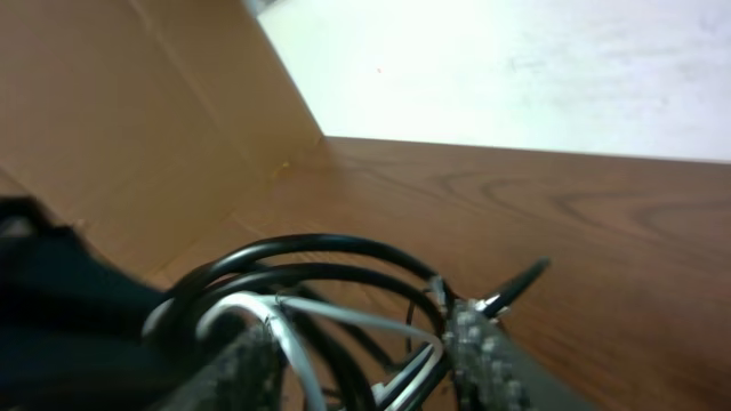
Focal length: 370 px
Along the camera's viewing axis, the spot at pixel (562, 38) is 0.45 m out.
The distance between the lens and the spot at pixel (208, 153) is 0.89 m.
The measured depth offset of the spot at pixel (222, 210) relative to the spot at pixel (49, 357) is 0.83 m.
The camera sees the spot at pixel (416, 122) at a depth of 0.75 m.
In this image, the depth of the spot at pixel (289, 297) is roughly 0.10 m.
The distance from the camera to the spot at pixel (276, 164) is 1.00 m.
